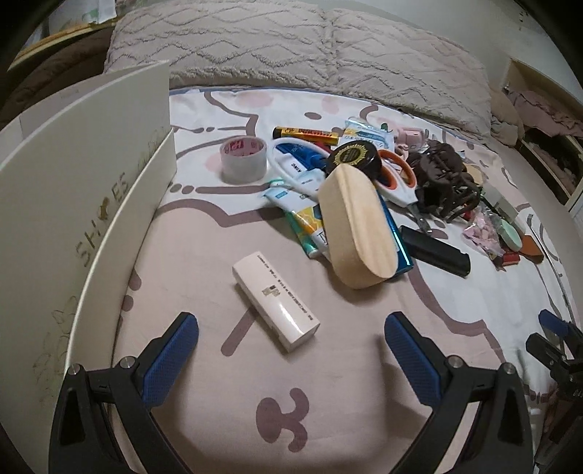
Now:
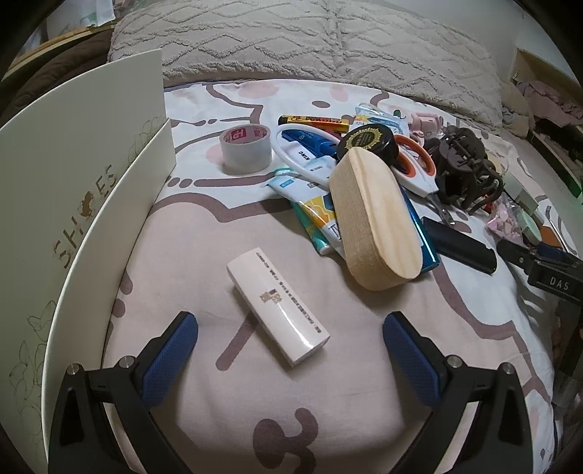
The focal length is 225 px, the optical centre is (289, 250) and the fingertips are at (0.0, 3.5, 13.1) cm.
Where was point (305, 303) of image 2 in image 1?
[299, 296]
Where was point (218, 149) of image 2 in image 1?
[217, 158]
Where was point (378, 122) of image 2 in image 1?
[365, 137]
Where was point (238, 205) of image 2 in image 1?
[237, 212]
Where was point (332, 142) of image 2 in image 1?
[322, 156]
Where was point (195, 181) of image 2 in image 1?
[197, 188]
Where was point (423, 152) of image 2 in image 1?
[405, 166]
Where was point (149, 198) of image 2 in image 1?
[154, 203]
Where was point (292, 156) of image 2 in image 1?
[285, 168]
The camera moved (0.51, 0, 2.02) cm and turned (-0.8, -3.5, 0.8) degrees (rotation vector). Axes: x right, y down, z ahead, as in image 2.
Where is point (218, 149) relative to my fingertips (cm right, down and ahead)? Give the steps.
Same point in image 1: (217, 158)
Lens distortion: too large to triangulate
Depth by eye ≈ 19.6 cm
Right of the camera ≈ -6.9 cm
Down from the camera ≈ -9.9 cm
Offset = (right, down, depth) − fingertips = (-6.9, -9.9, 19.6) − (0.0, 3.5, 13.1) = (-6.9, -13.4, 6.5) cm
Between the fingers? no
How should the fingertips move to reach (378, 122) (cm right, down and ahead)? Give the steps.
Same point in image 1: (365, 137)
Lens distortion: too large to triangulate
Depth by eye ≈ 19.7 cm
Right of the camera ≈ 9.5 cm
Down from the camera ≈ -13.7 cm
Offset = (right, down, depth) − fingertips = (9.5, -13.7, 19.7) − (0.0, 3.5, 13.1) = (9.5, -17.2, 6.6) cm
Between the fingers? no
